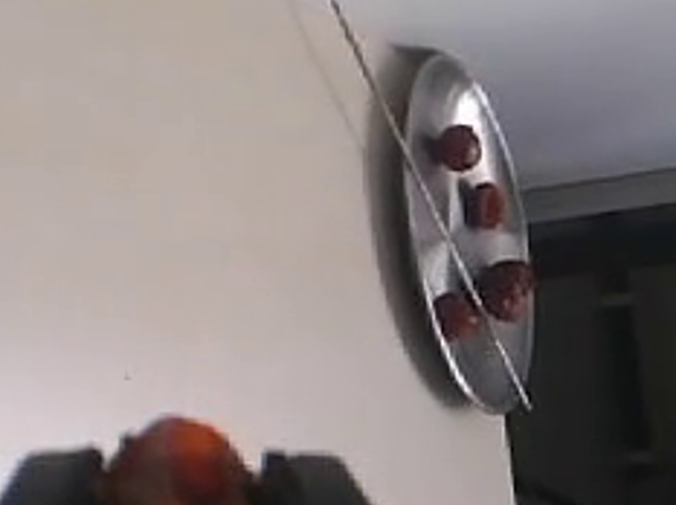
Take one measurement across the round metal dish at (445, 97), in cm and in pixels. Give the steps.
Physical span ≈ 20.0 cm
Edges: (445, 55), (489, 409)
Span in the image = √((489 - 445)² + (409 - 55)²) = 357 px
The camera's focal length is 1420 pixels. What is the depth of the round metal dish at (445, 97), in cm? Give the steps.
Distance from the camera = focal length · physical span / span in the image = 1420 · 20.0 / 357 = 79.6 cm
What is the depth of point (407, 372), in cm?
72.1
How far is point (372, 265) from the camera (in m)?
0.71
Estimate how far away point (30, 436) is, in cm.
43.2
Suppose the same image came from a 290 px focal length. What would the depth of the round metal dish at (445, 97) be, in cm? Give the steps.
Distance from the camera = focal length · physical span / span in the image = 290 · 20.0 / 357 = 16.2 cm
